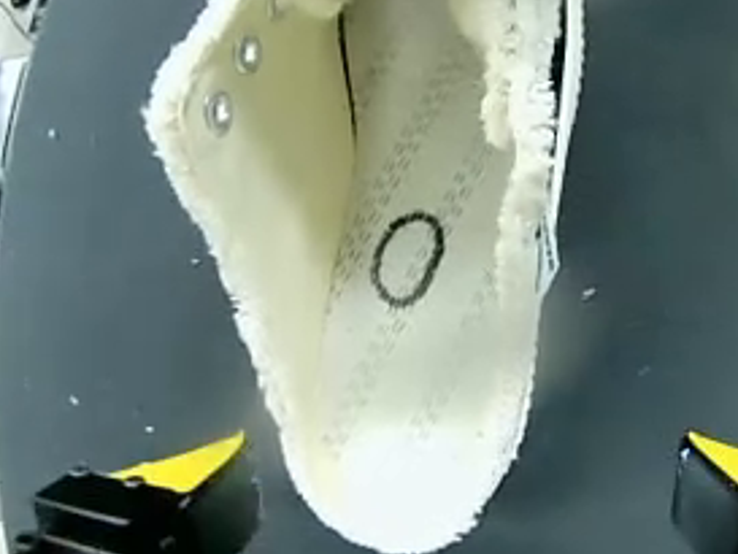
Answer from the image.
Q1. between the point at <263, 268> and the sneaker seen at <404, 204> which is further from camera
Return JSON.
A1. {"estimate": "sneaker seen at <404, 204>"}

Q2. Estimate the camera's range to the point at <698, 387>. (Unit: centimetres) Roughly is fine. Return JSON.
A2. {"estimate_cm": 18}

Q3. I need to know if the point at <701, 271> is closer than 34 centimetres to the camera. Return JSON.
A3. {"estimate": true}

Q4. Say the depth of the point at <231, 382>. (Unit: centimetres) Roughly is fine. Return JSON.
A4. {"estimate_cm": 21}

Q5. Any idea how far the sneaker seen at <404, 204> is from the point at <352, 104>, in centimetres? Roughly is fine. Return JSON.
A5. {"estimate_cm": 4}

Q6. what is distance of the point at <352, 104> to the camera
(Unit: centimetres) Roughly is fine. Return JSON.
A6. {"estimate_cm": 20}

